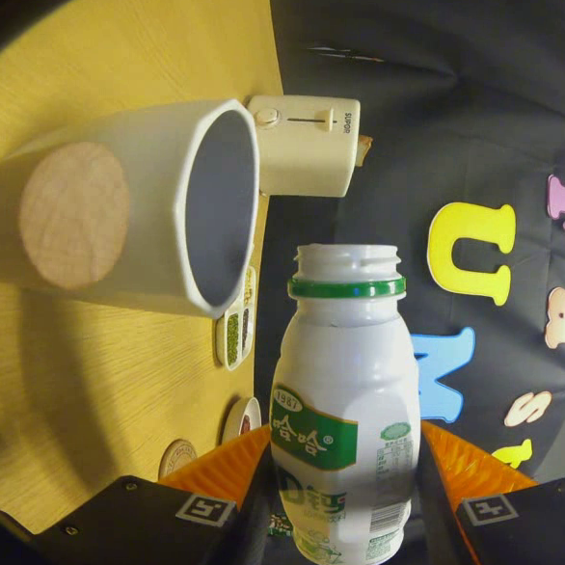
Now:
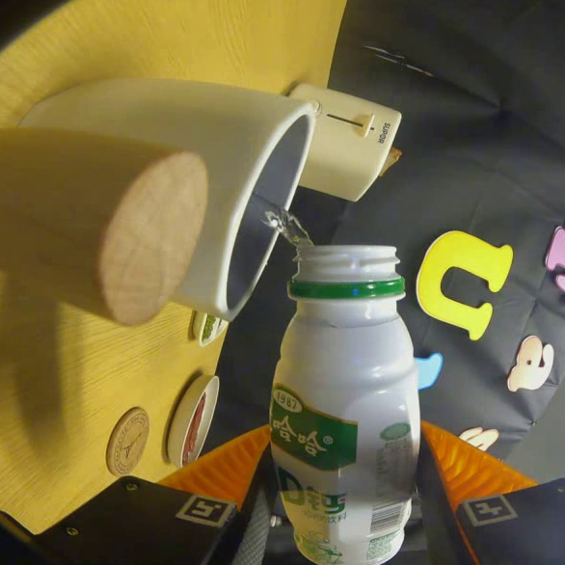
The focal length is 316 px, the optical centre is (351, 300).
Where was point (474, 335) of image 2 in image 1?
[499, 300]
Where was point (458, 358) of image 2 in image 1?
[489, 326]
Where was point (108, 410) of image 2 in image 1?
[151, 443]
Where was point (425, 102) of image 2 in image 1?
[385, 87]
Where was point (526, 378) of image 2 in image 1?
[563, 331]
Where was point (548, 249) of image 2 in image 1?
[547, 199]
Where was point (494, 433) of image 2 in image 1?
[546, 395]
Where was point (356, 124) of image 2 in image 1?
[318, 121]
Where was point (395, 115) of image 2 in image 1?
[353, 103]
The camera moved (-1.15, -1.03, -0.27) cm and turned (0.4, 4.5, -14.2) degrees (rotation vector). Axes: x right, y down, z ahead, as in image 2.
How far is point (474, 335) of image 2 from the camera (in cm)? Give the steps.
Match in image 1: (499, 300)
Lens distortion: too large to triangulate
Depth: about 90.4 cm
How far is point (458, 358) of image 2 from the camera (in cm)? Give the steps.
Match in image 1: (489, 326)
Lens distortion: too large to triangulate
Depth: about 91.0 cm
